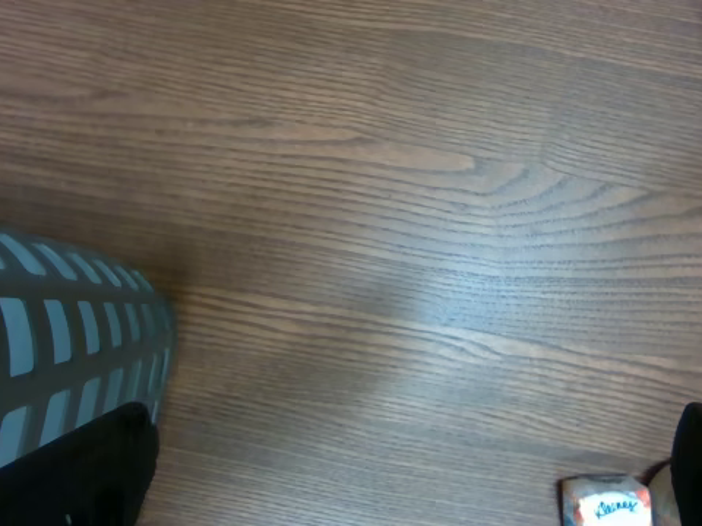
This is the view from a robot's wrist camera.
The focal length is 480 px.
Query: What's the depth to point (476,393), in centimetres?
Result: Somewhere near 32.8 centimetres.
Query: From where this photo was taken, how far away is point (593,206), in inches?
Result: Point (593,206) sits about 13.0 inches away.
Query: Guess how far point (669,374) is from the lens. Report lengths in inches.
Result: 12.7 inches or so.
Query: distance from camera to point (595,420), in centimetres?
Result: The camera is 32.4 centimetres from point (595,420).
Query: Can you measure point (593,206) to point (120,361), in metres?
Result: Close to 0.312 metres.
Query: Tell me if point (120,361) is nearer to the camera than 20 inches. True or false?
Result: True
